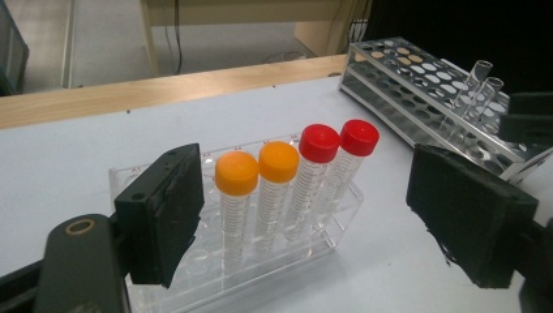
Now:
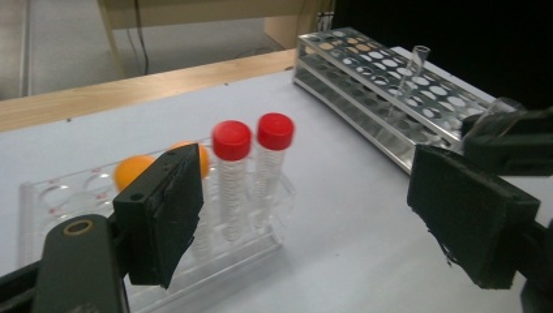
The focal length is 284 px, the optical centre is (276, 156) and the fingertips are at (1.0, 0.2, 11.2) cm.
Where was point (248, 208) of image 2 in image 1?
[316, 210]
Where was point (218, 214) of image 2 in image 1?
[286, 215]
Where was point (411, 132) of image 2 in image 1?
[465, 147]
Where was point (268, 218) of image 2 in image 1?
[328, 221]
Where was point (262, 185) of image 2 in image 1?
[333, 189]
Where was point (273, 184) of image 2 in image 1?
[343, 189]
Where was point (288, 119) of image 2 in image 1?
[372, 127]
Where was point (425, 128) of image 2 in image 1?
[482, 143]
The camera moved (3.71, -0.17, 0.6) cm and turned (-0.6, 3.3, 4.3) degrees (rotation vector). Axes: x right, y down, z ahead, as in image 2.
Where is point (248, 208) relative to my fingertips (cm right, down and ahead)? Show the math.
Same point in image 1: (316, 210)
Lens distortion: small
With the camera's turn undone = (316, 210) rotated by (0.6, -3.3, -4.3) degrees = (303, 204)
Disparity in x = 303 - 248 = 55 px
Pixels from centre = 303 - 276 = 27 px
Depth = (focal length * move right - pixels from centre * move ahead) / disparity = (284 * 3.71 - 27 * 0.6) / 55 = (1053.64 - 16.2) / 55 = 1037.44 / 55 = 18.9 cm
Right of the camera = (x - centre x) * depth / focal length = (248 - 276) * 18.9 / 284 = -1.9 cm
Down from the camera = (y - centre y) * depth / focal length = (208 - 156) * 18.9 / 284 = 3.5 cm
Offset = (right, down, depth) - fingertips = (-1.9, 3.5, 18.9) - (1.0, 0.2, 11.2) = (-2.9, 3.3, 7.7) cm
If I closed now, would that point be between the fingertips? no
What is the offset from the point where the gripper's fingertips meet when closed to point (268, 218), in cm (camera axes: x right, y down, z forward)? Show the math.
Same point in image 1: (328, 221)
Lens distortion: small
With the camera's turn undone = (328, 221) rotated by (0.6, -3.3, -4.3) degrees = (316, 214)
Disparity in x = 316 - 268 = 48 px
Pixels from centre = 316 - 276 = 40 px
Depth = (focal length * move right - pixels from centre * move ahead) / disparity = (284 * 3.71 - 40 * 0.6) / 48 = (1053.64 - 24) / 48 = 1029.64 / 48 = 21.5 cm
Right of the camera = (x - centre x) * depth / focal length = (268 - 276) * 21.5 / 284 = -0.6 cm
Down from the camera = (y - centre y) * depth / focal length = (218 - 156) * 21.5 / 284 = 4.7 cm
Offset = (right, down, depth) - fingertips = (-0.6, 4.7, 21.5) - (1.0, 0.2, 11.2) = (-1.6, 4.5, 10.3) cm
If I closed now, would that point be between the fingertips? no
